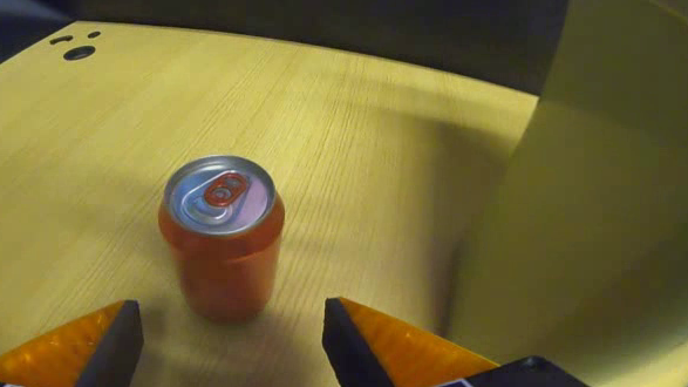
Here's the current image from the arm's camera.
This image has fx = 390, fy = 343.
farther-by the point at (x=49, y=107) vs the can at (x=222, y=237) = 18.4 centimetres.
depth margin the point at (x=516, y=124) over the point at (x=257, y=320) = 22.7 centimetres.
closer to camera (the point at (x=276, y=232) vs the point at (x=14, y=141)) = The point at (x=276, y=232).
the point at (x=124, y=18) distance from viewpoint = 49.4 centimetres.
the point at (x=14, y=141) to the can at (x=222, y=237) straight line = 34.1 centimetres.
range the point at (x=301, y=137) to the point at (x=124, y=18) = 43.5 centimetres.
the point at (x=301, y=137) depth estimate = 37.6 centimetres.
